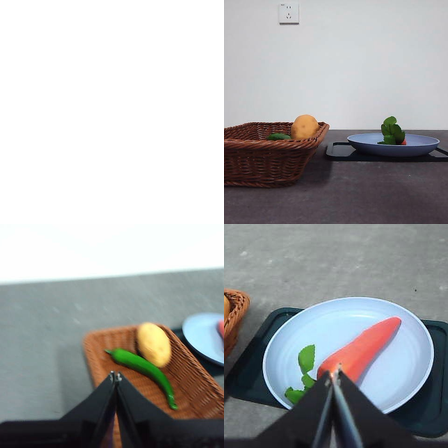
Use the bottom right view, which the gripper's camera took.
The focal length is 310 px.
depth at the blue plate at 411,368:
36.2 centimeters
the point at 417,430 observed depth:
31.4 centimeters
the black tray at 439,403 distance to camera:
33.3 centimeters
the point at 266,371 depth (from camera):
36.1 centimeters
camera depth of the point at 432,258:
54.3 centimeters
